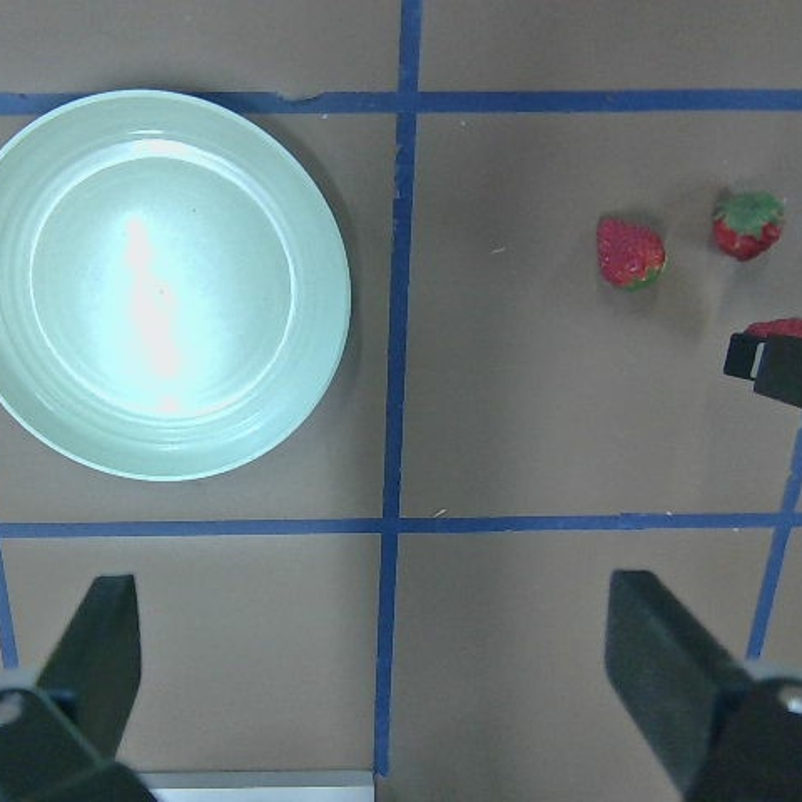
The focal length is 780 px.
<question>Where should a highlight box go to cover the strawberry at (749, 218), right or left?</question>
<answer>right</answer>
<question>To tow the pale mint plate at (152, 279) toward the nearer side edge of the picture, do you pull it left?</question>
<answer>yes</answer>
